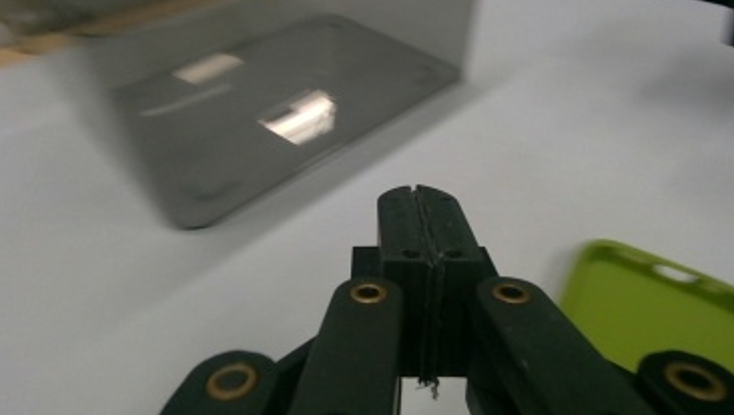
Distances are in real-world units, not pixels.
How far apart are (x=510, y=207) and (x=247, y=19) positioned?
0.493 feet

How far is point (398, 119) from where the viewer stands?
27.5 centimetres

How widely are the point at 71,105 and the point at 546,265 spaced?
0.31 m

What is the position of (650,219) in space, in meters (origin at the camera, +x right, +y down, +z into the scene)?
(0.141, 0.006, 0.214)

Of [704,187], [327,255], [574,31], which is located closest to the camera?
[327,255]

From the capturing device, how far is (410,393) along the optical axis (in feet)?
0.52

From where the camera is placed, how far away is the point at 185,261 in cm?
20.0

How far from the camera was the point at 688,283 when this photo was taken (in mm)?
184

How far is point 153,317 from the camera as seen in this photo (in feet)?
0.59

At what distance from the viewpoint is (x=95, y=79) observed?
150 mm

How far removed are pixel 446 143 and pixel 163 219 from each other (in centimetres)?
16.0

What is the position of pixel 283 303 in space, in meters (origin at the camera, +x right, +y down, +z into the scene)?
(-0.035, 0.040, 0.185)

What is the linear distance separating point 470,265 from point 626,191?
0.20 metres

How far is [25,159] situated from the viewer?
251 millimetres

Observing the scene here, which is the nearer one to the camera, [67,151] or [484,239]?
[484,239]

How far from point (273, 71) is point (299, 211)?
0.07 m

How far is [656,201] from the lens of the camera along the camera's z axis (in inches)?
8.76

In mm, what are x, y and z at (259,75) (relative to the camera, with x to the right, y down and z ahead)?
(-46, -57, 186)

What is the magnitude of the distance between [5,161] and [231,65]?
0.575 feet

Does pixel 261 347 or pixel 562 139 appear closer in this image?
pixel 261 347

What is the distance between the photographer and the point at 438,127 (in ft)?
0.89

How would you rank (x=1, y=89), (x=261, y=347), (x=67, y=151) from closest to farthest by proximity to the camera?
1. (x=261, y=347)
2. (x=67, y=151)
3. (x=1, y=89)

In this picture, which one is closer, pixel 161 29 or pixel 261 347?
pixel 161 29
